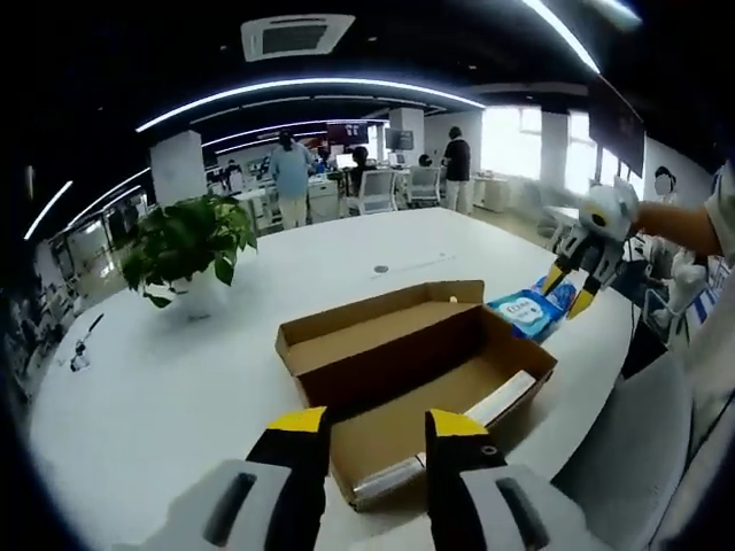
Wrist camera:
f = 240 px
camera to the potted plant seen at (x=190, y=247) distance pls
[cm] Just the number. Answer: 36.6
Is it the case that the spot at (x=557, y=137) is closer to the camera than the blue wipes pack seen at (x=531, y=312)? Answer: no
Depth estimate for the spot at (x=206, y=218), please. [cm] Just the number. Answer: 38.6
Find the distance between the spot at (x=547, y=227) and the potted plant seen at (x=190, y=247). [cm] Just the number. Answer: 292.3
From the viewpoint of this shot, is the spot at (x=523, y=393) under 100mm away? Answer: no
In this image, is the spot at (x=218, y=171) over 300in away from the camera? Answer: no
